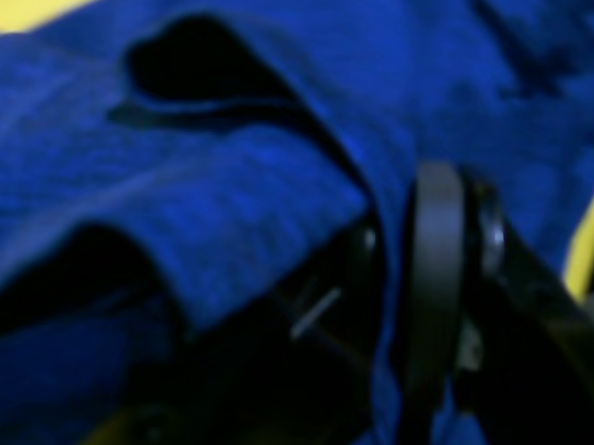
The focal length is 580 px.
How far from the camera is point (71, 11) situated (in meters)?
0.195

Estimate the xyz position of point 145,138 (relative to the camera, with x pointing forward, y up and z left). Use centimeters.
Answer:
(14.8, 2.0, 3.4)

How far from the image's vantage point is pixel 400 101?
8.94 inches

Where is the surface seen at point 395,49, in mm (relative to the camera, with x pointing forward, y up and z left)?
(235, 71, -41)

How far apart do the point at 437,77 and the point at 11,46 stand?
0.152 m

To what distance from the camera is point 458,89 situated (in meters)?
0.247

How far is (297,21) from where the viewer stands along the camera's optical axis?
0.230m

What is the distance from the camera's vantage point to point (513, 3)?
0.966 ft

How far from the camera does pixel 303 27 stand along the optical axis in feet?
0.754

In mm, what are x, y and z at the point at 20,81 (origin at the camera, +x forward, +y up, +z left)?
(161, 35, 66)

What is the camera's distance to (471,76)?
0.837 feet

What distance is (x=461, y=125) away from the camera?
0.243 m

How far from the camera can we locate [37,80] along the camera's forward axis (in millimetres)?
161
